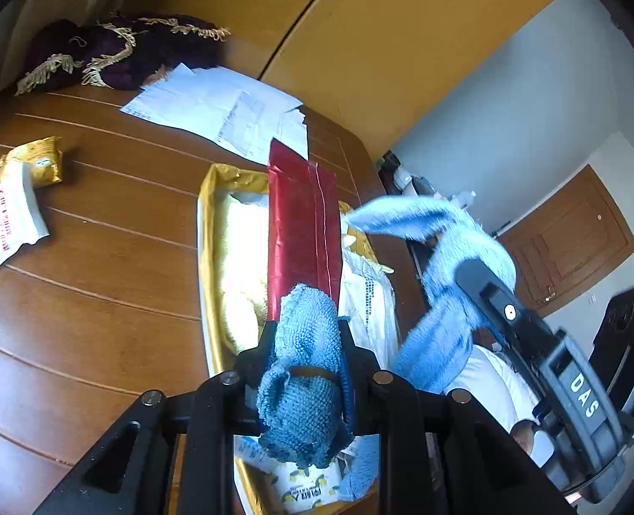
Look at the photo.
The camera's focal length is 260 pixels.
**Let me know the depth of the table near <85, 287>. Give it in cm.**
13.5 cm

